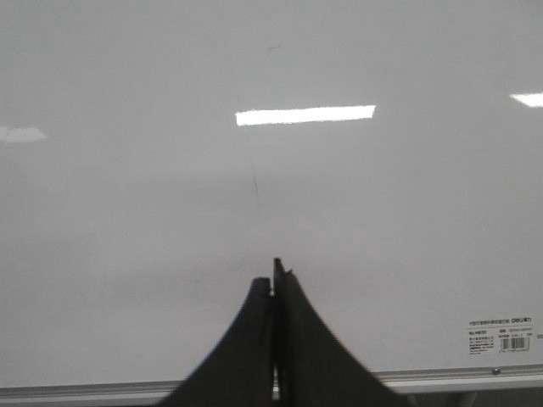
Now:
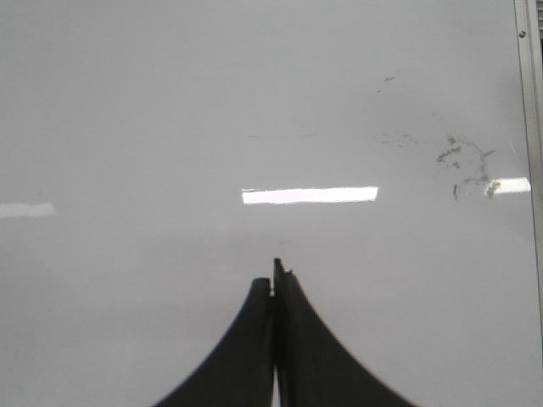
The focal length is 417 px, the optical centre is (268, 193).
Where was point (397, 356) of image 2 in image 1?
[409, 183]
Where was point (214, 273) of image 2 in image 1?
[186, 88]
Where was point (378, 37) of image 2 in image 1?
out of view
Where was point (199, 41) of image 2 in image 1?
out of view
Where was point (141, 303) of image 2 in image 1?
[98, 127]
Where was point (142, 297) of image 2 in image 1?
[99, 118]
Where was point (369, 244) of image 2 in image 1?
[381, 47]
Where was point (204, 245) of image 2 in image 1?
[172, 53]
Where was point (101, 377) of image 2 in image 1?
[57, 212]
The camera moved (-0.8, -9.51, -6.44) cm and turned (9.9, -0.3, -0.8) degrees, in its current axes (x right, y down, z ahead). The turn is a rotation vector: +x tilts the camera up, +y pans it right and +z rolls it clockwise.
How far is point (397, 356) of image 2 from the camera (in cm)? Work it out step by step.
Same point in image 1: (409, 183)
Lens distortion: small
With the camera's turn undone = (409, 183) rotated by (-9.9, 0.3, 0.8) degrees = (413, 258)
Disparity in y = 258 − 356 = -98 px
Pixels from centre = 258 − 193 = 65 px
Depth = (focal length × move down − pixels from centre × move ahead) ÷ disparity = (417 × (-9.51) − 65 × (-6.44)) ÷ (-98) = (-3965.67 − (-418.6)) ÷ (-98) = -3547.07 ÷ (-98) = 36.2 cm
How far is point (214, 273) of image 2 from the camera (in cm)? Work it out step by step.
Same point in image 1: (186, 88)
Lens distortion: small
With the camera's turn undone = (186, 88) rotated by (-9.9, 0.3, 0.8) degrees = (191, 161)
Disparity in y = 161 − 273 = -112 px
Pixels from centre = 161 − 193 = -32 px
Depth = (focal length × move down − pixels from centre × move ahead) ÷ disparity = (417 × (-9.51) − (-32) × (-6.44)) ÷ (-112) = (-3965.67 − 206.08) ÷ (-112) = -4171.75 ÷ (-112) = 37.2 cm
